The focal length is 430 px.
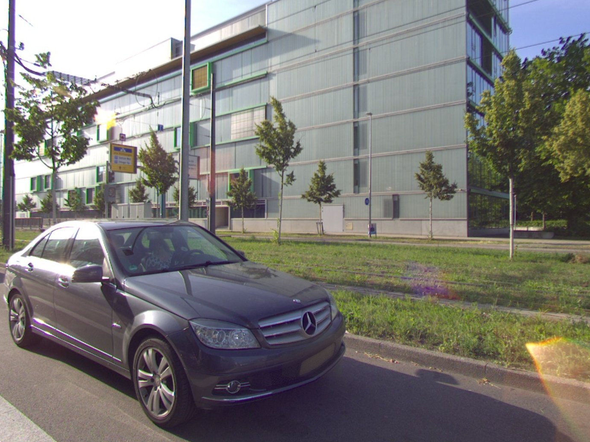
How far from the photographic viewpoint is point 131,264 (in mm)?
5454

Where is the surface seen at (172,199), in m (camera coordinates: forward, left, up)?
(59.93, 17.61, 2.99)

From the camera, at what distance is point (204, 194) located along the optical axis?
5588 centimetres

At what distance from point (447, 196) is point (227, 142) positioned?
98.7ft

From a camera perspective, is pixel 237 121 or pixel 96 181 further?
pixel 96 181

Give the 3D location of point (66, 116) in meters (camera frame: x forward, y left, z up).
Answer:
(11.83, 6.66, 2.97)

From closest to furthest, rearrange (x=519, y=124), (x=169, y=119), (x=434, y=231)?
1. (x=519, y=124)
2. (x=434, y=231)
3. (x=169, y=119)

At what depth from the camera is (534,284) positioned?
354 inches

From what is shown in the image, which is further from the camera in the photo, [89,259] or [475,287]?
[475,287]

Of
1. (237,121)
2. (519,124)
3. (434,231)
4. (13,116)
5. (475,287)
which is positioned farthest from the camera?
(237,121)

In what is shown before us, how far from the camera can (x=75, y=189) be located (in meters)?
68.1

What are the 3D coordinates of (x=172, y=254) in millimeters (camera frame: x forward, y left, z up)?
(5280, 1554, -413)

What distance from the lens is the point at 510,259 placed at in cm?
1425

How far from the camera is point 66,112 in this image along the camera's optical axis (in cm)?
1198

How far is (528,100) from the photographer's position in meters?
12.9

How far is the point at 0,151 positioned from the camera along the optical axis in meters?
14.9

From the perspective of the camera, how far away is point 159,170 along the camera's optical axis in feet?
86.4

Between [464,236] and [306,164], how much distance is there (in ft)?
57.1

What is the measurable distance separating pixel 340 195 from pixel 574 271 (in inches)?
1073

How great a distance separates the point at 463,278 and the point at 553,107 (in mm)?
7420

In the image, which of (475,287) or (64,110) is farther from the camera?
(64,110)

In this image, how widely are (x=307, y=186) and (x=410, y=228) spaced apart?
12.1 meters

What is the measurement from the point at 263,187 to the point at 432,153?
2203 cm
